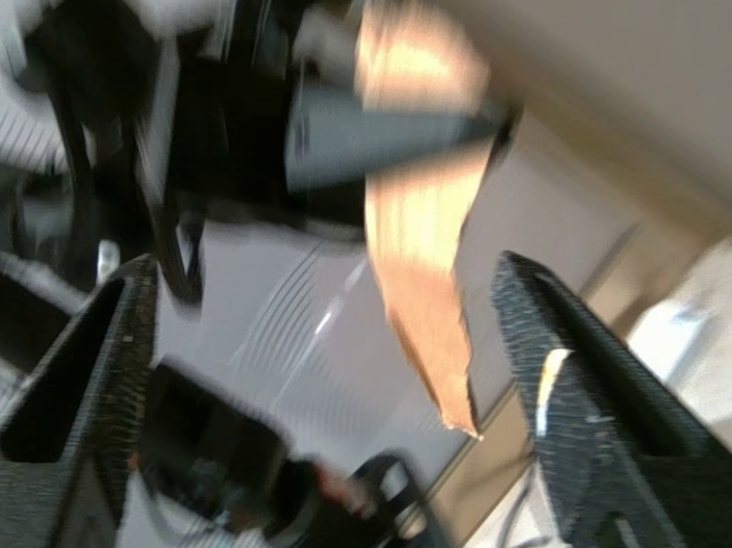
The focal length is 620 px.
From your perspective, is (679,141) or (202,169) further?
(679,141)

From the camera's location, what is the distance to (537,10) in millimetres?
558

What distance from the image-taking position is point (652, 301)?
40.14 inches

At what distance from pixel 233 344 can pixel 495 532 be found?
527 mm

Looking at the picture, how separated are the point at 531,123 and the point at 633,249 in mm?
311

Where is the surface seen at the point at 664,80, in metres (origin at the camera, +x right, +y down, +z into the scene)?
(0.239, -0.157, 0.550)

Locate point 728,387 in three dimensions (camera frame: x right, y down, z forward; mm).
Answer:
(452, 145, 856)

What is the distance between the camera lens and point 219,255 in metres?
0.843

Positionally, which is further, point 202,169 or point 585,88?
point 585,88

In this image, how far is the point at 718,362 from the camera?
88.4 cm

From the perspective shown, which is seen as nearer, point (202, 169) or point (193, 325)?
point (202, 169)

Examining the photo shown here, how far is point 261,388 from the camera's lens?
93.1 centimetres

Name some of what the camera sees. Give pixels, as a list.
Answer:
- scrap (422,232)

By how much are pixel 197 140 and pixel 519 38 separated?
51.8cm

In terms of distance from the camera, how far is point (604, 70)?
1.973ft

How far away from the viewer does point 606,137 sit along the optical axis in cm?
81.1

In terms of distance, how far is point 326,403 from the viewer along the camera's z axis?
0.965 meters

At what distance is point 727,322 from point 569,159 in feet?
1.023
